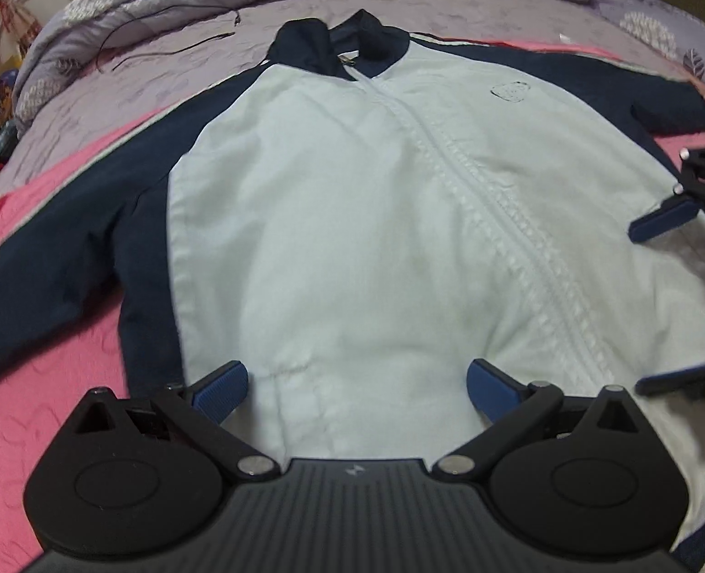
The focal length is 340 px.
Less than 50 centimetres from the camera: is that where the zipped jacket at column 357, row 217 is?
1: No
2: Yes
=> 2
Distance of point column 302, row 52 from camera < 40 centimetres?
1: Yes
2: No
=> 1
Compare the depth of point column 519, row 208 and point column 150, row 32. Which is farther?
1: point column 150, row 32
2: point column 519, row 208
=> 1
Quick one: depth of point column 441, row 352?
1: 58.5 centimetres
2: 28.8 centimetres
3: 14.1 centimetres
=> 3
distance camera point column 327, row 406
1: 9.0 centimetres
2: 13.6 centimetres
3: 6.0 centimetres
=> 2
